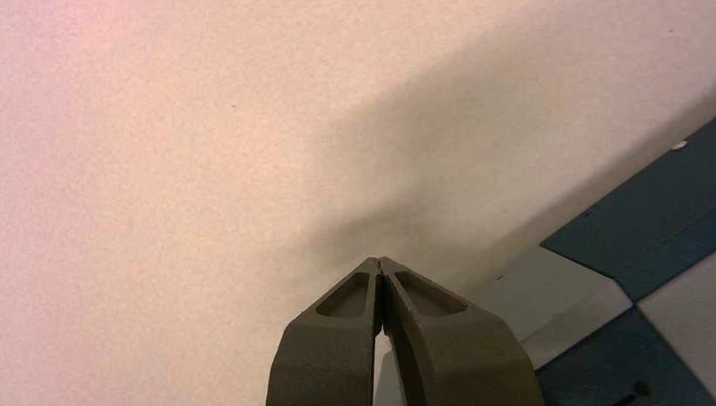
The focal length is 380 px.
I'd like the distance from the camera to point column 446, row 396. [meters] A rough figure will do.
around 0.07 m
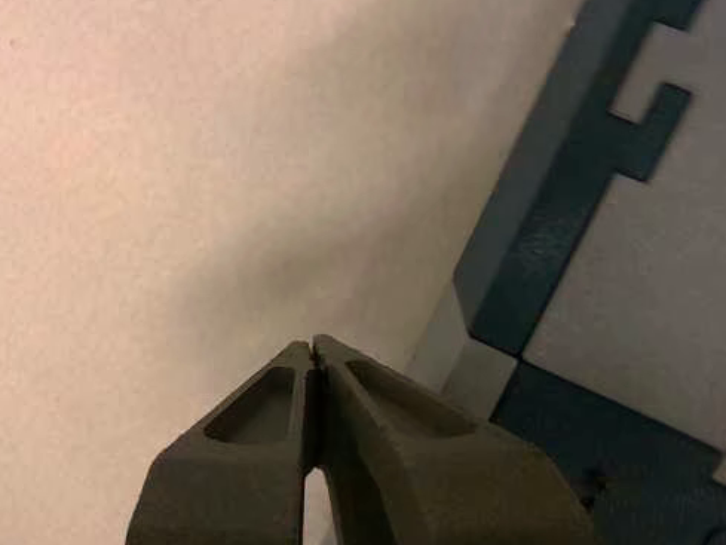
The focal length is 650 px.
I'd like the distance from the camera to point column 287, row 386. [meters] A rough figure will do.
around 0.11 m
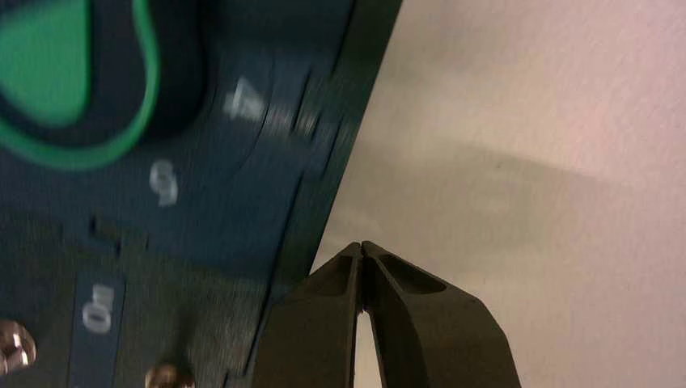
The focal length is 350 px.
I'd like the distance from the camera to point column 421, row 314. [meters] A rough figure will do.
around 0.08 m
